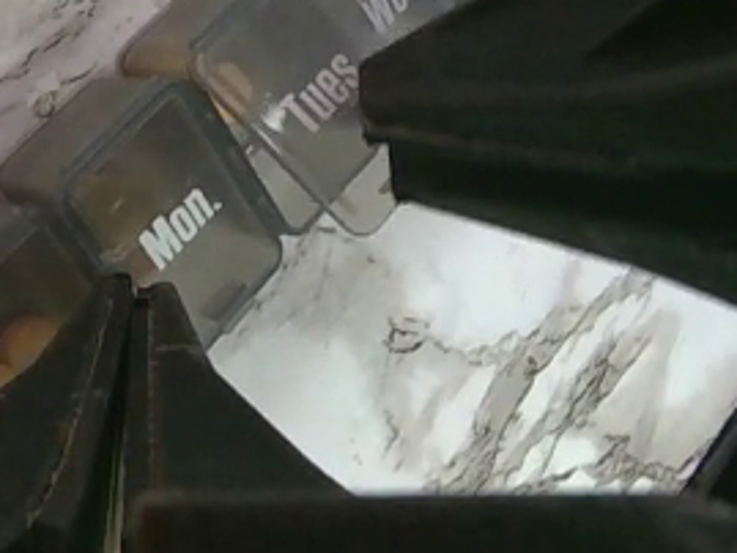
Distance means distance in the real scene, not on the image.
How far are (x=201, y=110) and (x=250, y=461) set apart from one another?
0.273ft

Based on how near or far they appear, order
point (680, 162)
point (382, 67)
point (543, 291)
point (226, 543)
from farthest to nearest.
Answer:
point (543, 291)
point (382, 67)
point (680, 162)
point (226, 543)

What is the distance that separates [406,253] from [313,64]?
69 mm

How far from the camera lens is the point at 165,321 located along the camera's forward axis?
0.124m

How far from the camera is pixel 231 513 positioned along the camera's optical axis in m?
0.035

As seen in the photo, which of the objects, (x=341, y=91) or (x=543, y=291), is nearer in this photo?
(x=341, y=91)

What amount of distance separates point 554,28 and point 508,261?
133 mm

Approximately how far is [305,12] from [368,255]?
0.067 meters

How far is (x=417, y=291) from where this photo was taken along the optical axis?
0.778ft

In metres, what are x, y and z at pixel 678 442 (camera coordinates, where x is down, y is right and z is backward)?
(0.047, 0.087, -0.336)

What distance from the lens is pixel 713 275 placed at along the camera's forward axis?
127mm

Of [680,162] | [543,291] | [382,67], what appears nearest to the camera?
[680,162]

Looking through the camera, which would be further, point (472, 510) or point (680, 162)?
point (680, 162)

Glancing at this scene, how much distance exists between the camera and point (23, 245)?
0.142 m

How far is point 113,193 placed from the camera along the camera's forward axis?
5.88 inches

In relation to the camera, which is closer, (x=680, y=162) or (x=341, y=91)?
(x=680, y=162)

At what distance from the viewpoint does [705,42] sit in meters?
0.113

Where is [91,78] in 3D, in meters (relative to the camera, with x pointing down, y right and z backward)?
(-0.032, -0.045, -0.167)

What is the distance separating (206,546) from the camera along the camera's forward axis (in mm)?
34

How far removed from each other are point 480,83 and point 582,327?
16.8cm

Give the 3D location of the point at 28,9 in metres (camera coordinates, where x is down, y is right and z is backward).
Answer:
(-0.041, -0.052, -0.157)

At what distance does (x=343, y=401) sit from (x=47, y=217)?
3.79 inches

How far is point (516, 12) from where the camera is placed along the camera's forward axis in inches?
5.33
